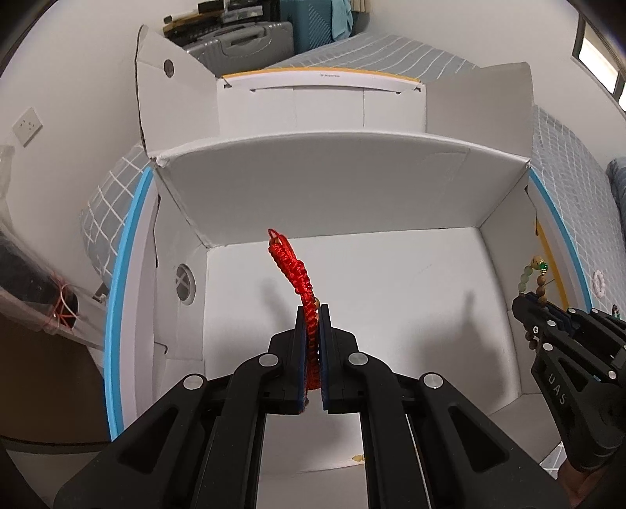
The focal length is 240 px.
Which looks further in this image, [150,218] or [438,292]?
[438,292]

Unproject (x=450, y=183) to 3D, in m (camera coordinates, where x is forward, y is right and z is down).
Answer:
(0.184, 0.124, -0.067)

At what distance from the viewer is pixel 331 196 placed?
19.1 cm

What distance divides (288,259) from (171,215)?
108 millimetres

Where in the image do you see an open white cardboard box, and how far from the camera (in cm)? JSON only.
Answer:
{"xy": [352, 195], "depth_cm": 19.2}

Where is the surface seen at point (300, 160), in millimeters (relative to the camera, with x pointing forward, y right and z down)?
(154, -8, -66)

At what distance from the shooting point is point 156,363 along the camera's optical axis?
0.371ft

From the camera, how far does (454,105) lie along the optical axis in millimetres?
256

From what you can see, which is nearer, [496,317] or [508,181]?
[508,181]

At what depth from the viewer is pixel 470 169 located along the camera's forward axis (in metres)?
0.168

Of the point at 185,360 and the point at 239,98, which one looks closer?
the point at 185,360

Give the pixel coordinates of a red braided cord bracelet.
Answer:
(291, 266)

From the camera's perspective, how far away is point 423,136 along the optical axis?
143 millimetres

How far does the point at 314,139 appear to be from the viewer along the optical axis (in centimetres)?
13.9

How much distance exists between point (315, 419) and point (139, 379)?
13.9 cm

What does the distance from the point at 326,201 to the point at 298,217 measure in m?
0.031

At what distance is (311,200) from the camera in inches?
7.59

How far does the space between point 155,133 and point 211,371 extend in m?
0.197

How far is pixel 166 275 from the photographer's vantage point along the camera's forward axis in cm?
14.6
